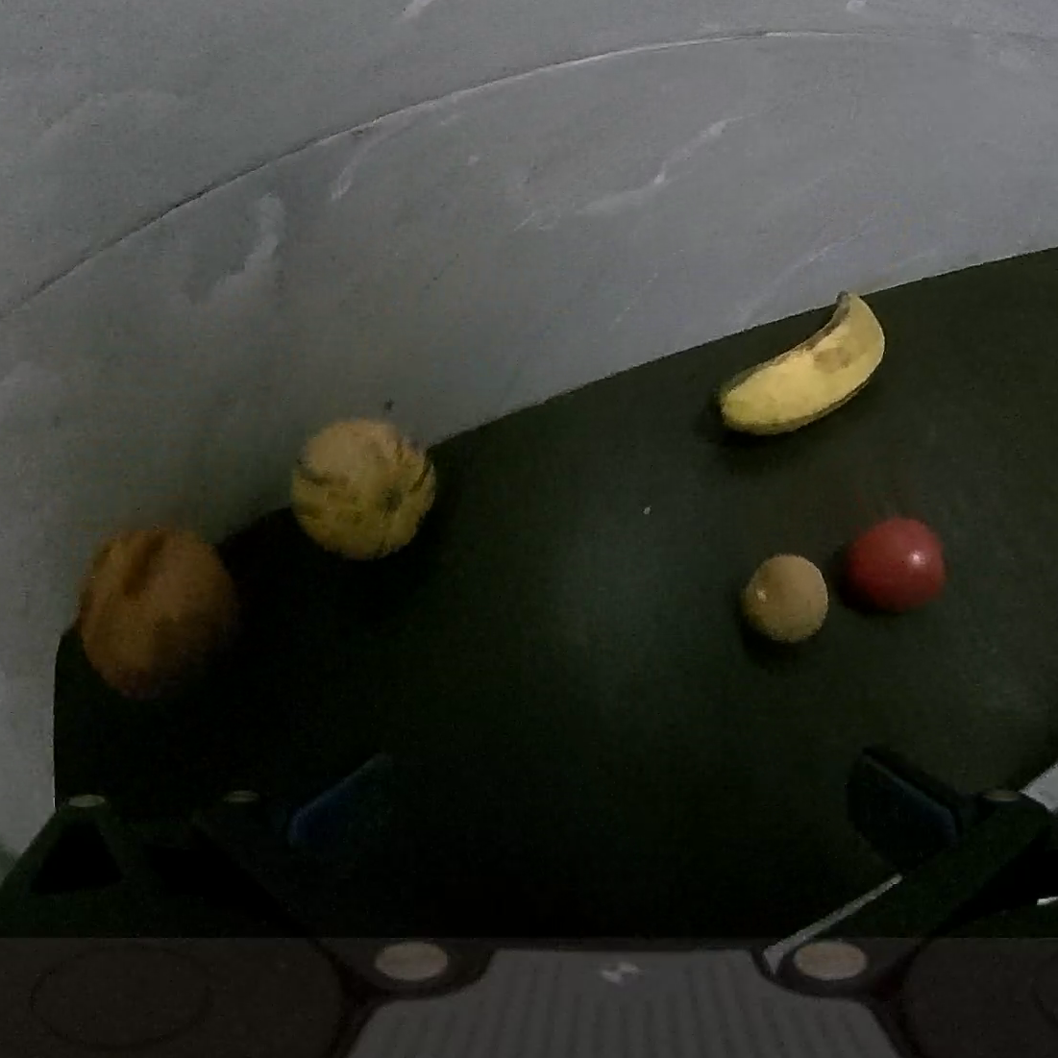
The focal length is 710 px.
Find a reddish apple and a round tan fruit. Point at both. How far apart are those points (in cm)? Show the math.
Reddish apple: pixel (894, 568), depth ≈ 20.9 cm
Round tan fruit: pixel (365, 485), depth ≈ 23.2 cm
Gap in the image plane ≈ 17.4 cm
Depth gap = 23.2 - 20.9 = 2.3 cm
Total distance = √(gap in the image plane² + depth gap²) = √(17.4² + 2.3²) = 17.6 cm
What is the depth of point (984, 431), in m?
0.271
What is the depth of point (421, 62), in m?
0.178
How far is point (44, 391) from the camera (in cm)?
19.2
